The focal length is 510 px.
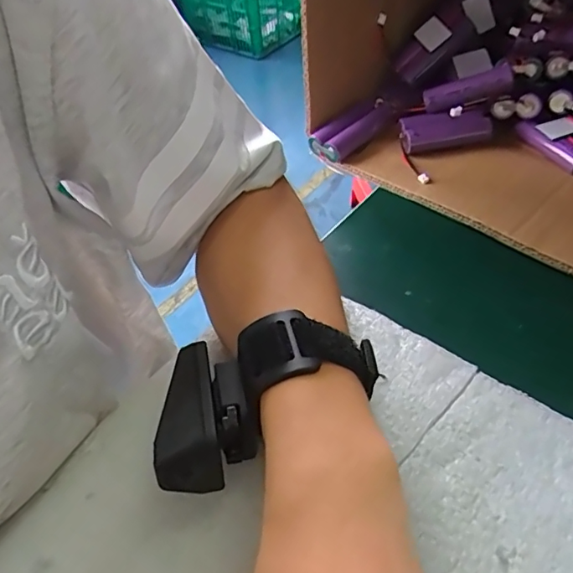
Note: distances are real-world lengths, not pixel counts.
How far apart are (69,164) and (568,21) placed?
1.277 feet

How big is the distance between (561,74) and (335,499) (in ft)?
1.290

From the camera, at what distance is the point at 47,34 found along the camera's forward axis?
18.0 cm

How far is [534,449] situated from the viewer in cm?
23.6

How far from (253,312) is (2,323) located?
0.354 feet

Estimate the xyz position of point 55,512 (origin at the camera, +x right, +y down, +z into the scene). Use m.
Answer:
(-0.107, 0.105, 0.234)

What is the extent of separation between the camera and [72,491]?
24.1 centimetres

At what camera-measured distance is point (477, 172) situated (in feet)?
1.251

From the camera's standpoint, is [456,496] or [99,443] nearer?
[456,496]

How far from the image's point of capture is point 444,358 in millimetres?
274

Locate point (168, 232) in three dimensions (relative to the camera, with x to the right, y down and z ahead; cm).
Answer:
(-6.0, -2.8, 26.0)

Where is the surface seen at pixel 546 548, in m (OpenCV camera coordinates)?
(0.108, 0.108, 0.209)

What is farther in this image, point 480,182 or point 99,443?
point 480,182

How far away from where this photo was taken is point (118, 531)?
0.747 ft

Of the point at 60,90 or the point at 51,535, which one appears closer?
the point at 60,90

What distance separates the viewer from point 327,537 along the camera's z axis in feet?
0.512

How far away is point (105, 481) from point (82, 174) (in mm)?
146

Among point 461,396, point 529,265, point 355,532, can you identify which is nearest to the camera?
point 355,532

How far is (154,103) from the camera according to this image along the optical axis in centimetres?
23.1

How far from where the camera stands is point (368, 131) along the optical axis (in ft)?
1.386

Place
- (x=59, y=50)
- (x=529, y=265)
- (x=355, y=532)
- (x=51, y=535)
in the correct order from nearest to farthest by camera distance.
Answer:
(x=355, y=532) < (x=59, y=50) < (x=51, y=535) < (x=529, y=265)

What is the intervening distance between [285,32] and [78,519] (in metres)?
2.310

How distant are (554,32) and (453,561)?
1.235 feet
